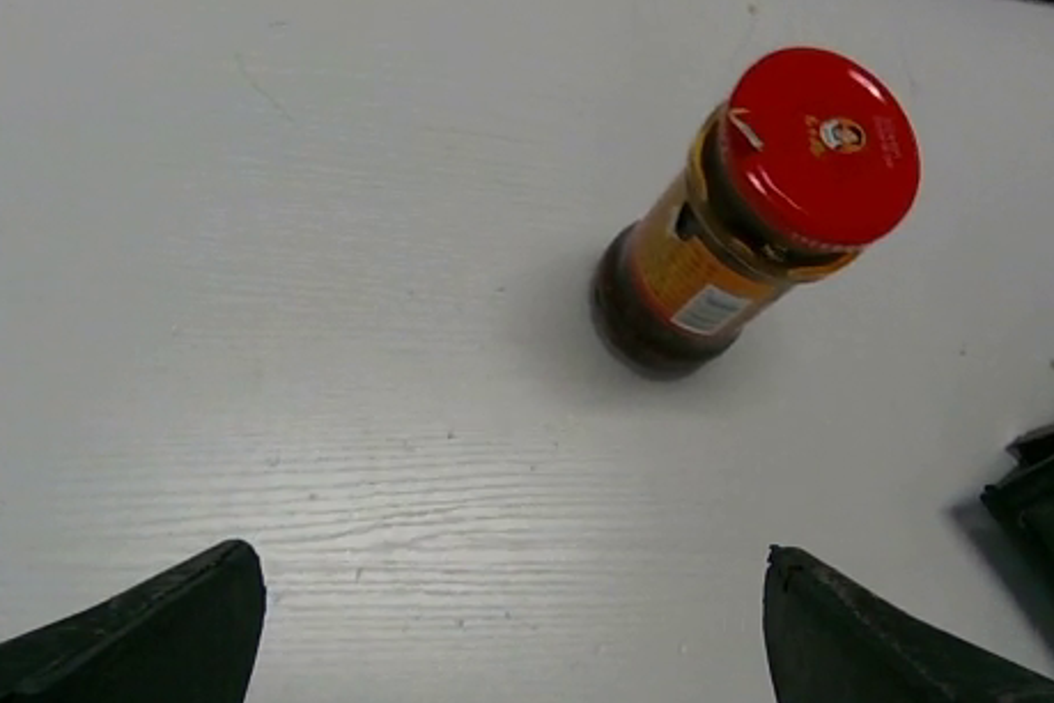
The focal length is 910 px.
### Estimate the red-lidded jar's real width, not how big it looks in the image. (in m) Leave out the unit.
0.056

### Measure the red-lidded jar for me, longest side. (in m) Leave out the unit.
0.143

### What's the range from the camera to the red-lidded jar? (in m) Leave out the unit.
0.263

